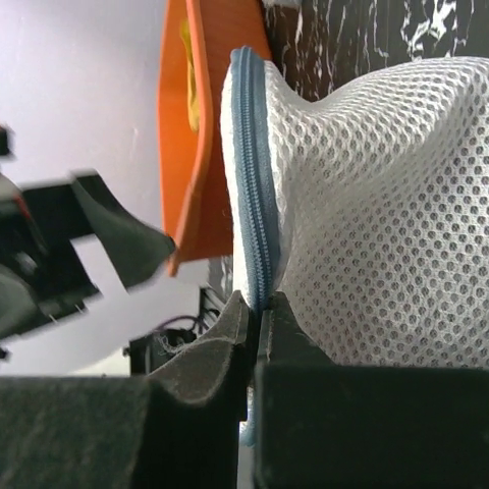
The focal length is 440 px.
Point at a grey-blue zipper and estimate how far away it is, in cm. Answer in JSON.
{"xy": [256, 193], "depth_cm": 12.0}
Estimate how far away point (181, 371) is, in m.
0.08
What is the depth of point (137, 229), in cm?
30.6
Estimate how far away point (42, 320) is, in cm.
29.2
